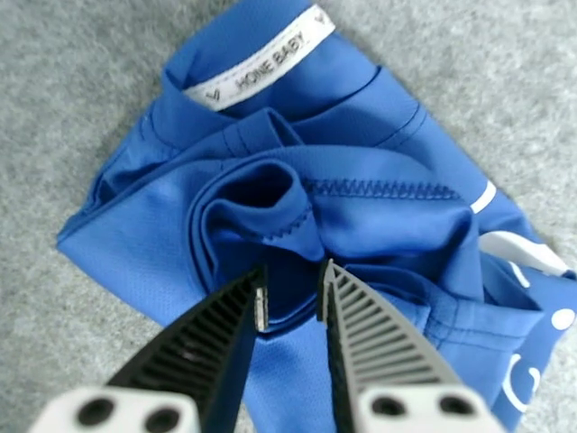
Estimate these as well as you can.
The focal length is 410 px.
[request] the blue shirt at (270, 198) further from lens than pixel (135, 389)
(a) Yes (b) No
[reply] (a) Yes
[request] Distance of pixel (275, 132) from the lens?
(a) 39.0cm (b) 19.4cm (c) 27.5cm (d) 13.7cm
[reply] (d) 13.7cm
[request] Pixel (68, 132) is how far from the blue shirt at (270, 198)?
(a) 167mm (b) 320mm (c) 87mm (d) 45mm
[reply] (c) 87mm
